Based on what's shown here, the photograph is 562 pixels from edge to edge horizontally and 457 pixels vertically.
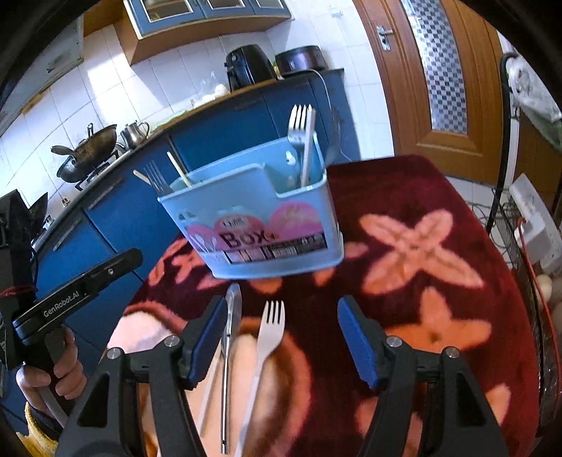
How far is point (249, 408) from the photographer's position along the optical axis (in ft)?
0.479

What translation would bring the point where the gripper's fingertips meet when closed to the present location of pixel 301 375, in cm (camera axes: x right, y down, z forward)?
(1.5, 7.5, 2.9)

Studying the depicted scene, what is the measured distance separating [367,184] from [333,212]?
0.165 meters

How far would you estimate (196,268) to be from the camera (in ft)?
1.108

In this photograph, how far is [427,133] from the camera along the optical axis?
3.311ft

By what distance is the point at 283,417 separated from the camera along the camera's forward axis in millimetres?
133

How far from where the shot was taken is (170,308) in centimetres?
27.2

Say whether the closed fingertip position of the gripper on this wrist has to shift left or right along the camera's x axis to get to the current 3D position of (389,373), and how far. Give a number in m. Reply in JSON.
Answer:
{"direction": "right", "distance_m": 0.037}

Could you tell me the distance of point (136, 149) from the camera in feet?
1.706

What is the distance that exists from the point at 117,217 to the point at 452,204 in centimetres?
85.3

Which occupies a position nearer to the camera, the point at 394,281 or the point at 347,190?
the point at 394,281

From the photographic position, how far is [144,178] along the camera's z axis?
0.722ft

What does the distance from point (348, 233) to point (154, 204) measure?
2.142 ft

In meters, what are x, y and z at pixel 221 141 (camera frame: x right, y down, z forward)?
(-0.236, -0.399, 0.751)

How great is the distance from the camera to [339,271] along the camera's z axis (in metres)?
0.238

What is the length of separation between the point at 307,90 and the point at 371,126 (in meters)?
0.605

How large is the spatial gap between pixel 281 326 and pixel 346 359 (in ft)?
0.234

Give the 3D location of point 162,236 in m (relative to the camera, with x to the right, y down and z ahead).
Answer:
(-0.431, -0.026, 0.693)

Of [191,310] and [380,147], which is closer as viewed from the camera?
[191,310]

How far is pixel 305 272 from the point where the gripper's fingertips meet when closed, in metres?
0.129

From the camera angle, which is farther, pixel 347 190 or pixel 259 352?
pixel 347 190

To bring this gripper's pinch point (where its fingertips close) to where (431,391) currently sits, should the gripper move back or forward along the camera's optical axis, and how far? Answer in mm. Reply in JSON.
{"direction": "back", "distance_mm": 75}

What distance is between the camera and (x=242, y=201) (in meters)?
0.198

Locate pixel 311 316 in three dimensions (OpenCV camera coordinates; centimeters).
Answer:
(2.9, 7.1, 20.3)

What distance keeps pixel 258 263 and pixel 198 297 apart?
10.2cm

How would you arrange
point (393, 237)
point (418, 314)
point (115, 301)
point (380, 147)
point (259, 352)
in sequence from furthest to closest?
point (380, 147) → point (115, 301) → point (393, 237) → point (259, 352) → point (418, 314)

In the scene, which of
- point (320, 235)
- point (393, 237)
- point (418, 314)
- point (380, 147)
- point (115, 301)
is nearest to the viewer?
point (418, 314)
